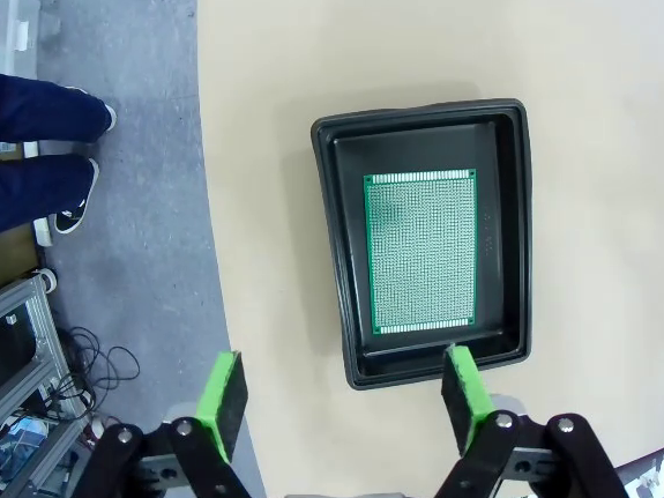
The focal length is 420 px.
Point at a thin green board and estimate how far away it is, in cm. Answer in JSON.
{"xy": [422, 214], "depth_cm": 28.6}
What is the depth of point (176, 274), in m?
1.196
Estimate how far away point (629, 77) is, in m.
0.265
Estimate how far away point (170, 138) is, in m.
1.091
